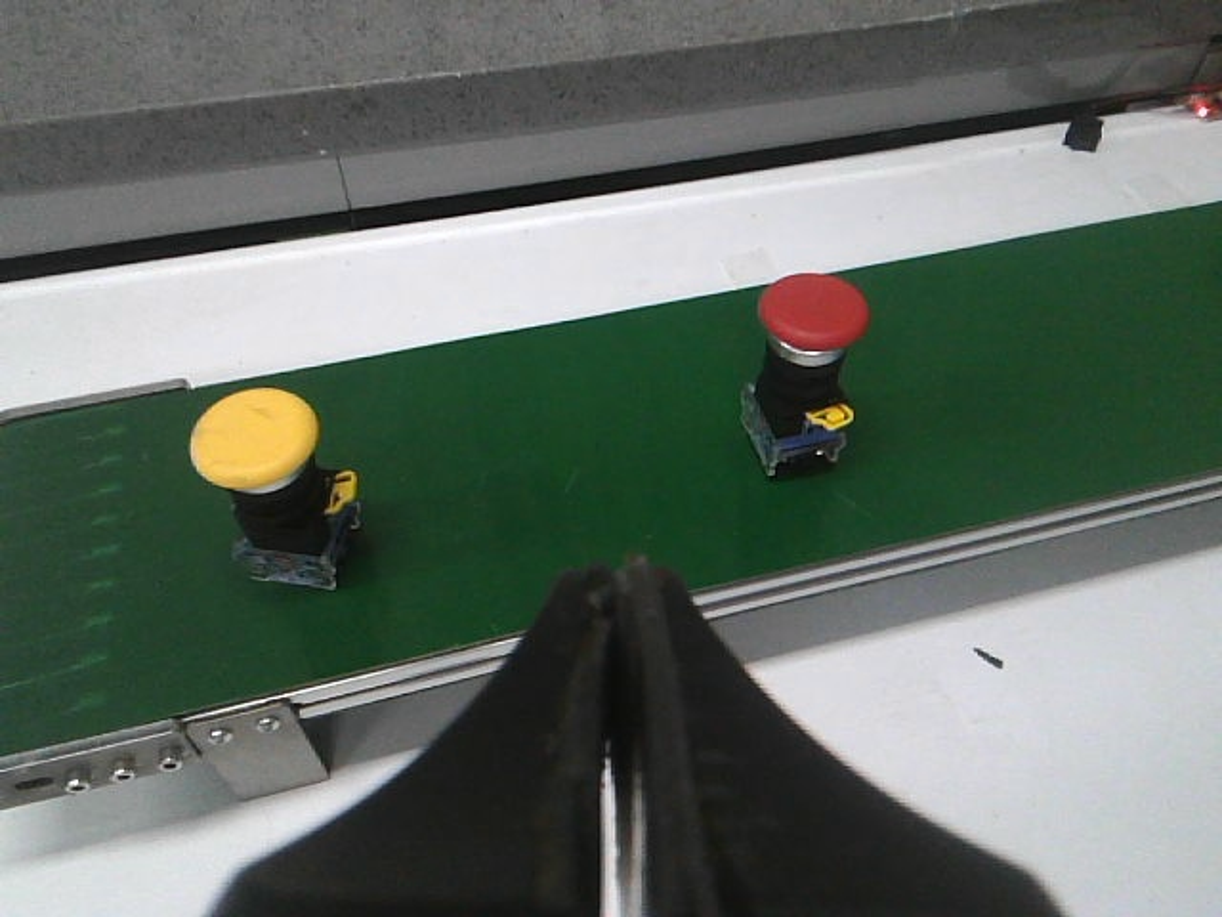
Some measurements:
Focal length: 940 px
the red button at 808,310 physical width: 3.8 centimeters.
3D distance between the yellow button at 256,434 and the red button at 808,310: 18.9 centimeters.
distance camera to the green conveyor belt at 1037,373: 41.1 centimeters.
the red button at 808,310 depth estimate: 33.3 centimeters.
